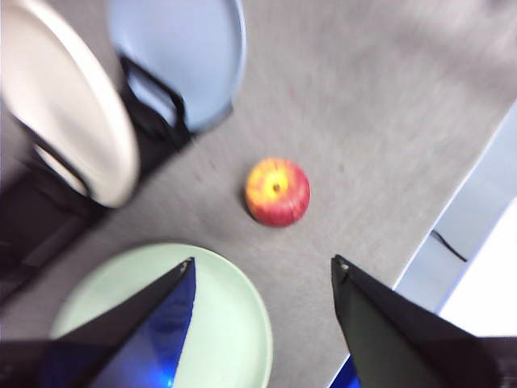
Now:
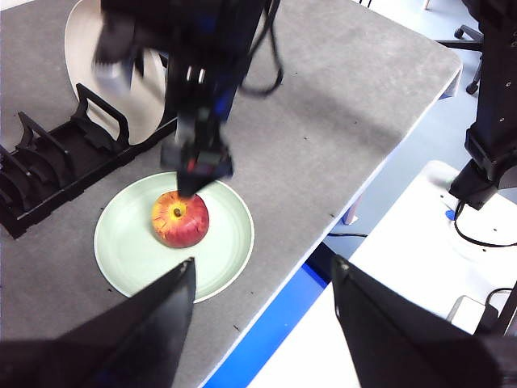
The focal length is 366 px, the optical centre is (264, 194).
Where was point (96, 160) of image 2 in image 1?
[56, 225]
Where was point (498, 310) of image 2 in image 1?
out of view
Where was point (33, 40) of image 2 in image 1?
out of view
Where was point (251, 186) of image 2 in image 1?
[267, 253]
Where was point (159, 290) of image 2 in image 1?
on the gripper
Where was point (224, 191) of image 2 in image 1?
[228, 274]
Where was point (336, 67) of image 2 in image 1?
[383, 52]
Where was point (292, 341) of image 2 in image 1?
out of view
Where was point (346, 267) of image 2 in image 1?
on the gripper
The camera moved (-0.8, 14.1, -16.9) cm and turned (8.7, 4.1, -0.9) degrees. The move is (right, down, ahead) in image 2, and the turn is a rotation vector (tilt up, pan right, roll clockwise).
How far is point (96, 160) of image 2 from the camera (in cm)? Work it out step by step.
In image 1: (56, 225)
Lens distortion: small
With the camera's turn undone = (56, 225) rotated by (-8.7, -4.1, 0.9) degrees = (13, 281)
Parallax in y = 281 − 160 = 121 px
Pixels from centre = 281 − 194 = 87 px
Depth = (focal length × move down − pixels from centre × move ahead) / parallax = (366 × 14.1 − 87 × (-16.9)) / 121 = (5160.6 − (-1470.3)) / 121 = 6630.9 / 121 = 54.8 cm
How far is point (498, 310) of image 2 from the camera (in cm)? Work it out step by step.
In image 1: out of view, so can't triangulate
Depth by eye ≈ 48.1 cm
